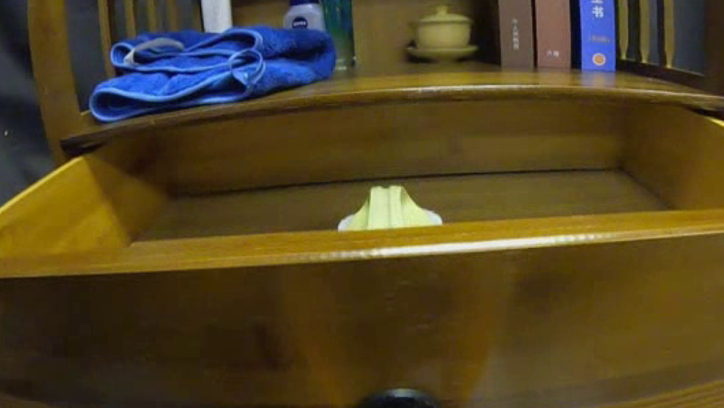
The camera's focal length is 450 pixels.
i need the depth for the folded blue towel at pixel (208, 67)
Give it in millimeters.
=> I'd say 324 mm.
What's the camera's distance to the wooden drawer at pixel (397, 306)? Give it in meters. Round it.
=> It's 0.11 m away.
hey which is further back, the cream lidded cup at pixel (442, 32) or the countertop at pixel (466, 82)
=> The cream lidded cup is more distant.
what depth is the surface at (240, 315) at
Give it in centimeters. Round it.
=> Approximately 12 cm.
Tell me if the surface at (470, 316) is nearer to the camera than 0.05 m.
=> nope
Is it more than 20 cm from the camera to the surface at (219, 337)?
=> nope
